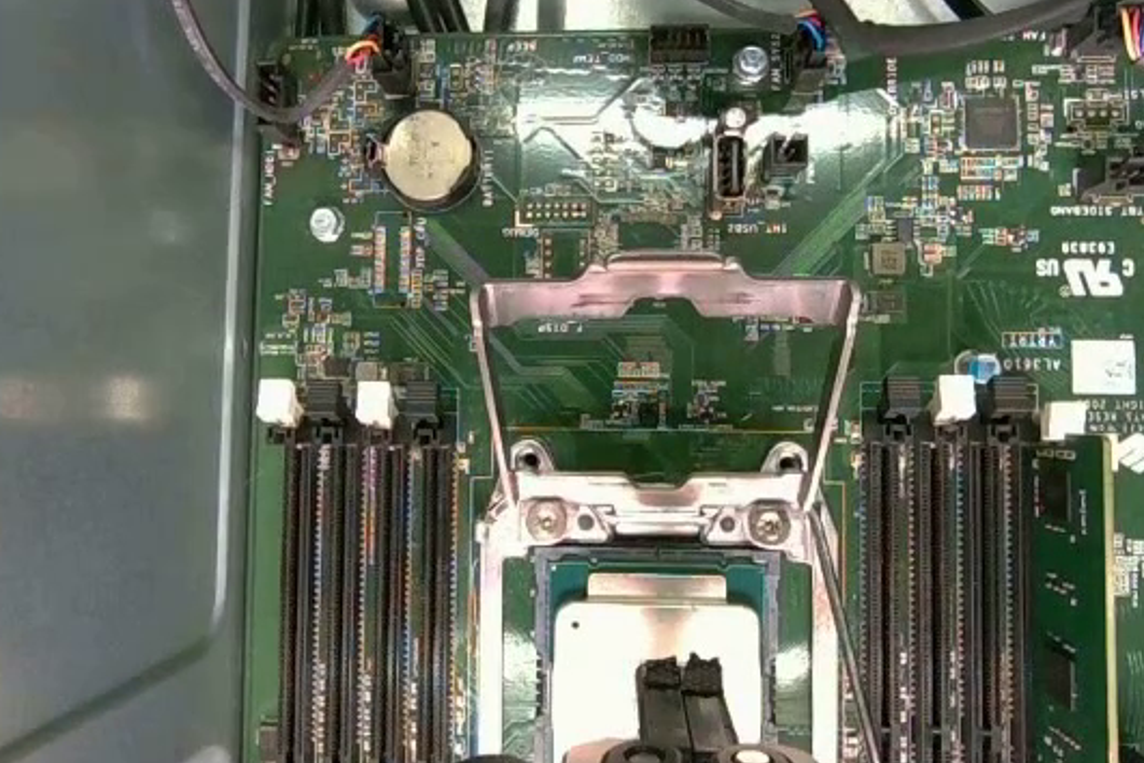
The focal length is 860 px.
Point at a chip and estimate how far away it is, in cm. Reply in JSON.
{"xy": [987, 117], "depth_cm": 18.4}
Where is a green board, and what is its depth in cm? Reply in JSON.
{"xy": [936, 192], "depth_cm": 18.4}
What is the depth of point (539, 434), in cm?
18.6
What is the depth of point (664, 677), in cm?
14.6
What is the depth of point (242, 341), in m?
0.189
